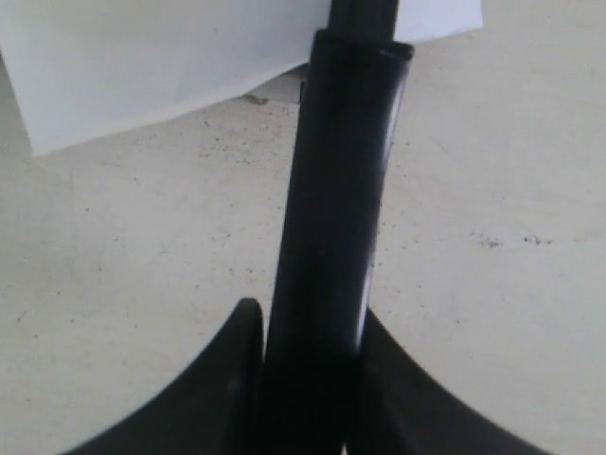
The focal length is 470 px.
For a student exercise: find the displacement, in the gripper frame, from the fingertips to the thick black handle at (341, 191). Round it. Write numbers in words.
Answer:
Right by one centimetre, up by four centimetres, back by two centimetres
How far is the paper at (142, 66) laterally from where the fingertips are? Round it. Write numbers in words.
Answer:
Left by four centimetres
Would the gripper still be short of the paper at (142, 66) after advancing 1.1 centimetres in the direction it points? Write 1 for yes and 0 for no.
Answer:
1
